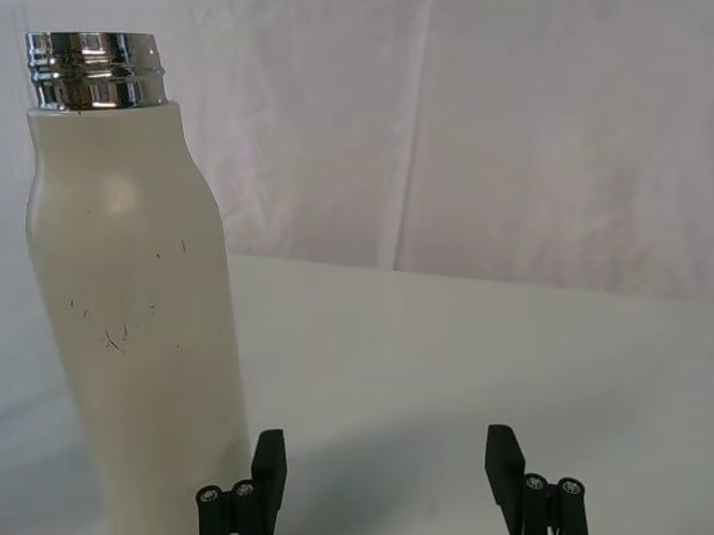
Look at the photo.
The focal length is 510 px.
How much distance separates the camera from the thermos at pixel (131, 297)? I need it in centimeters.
18.1 cm
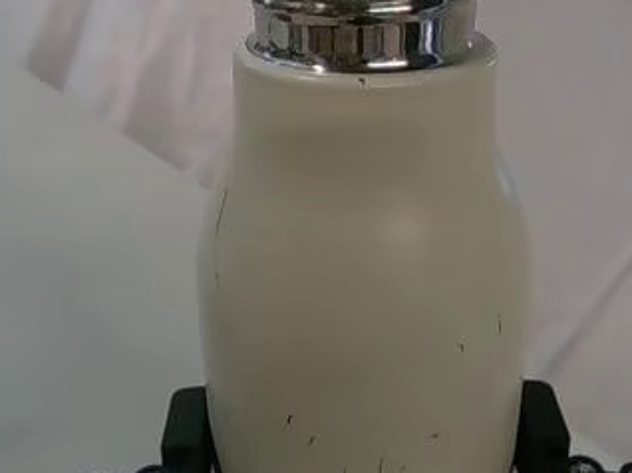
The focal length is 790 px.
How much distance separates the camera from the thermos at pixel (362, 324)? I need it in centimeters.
12.9 cm
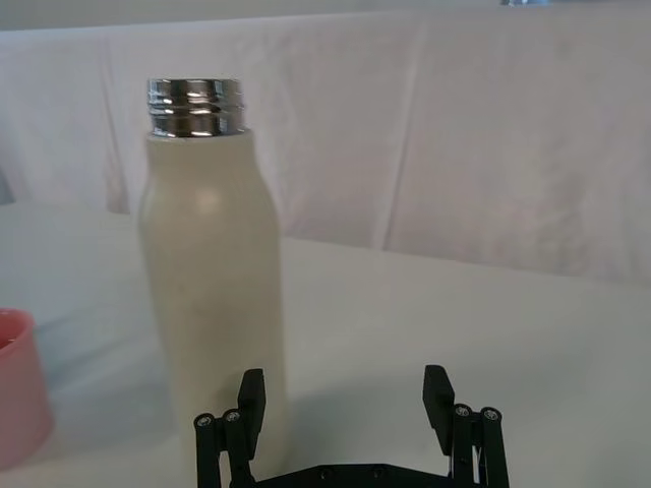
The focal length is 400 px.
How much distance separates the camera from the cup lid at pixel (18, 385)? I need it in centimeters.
23.6 cm
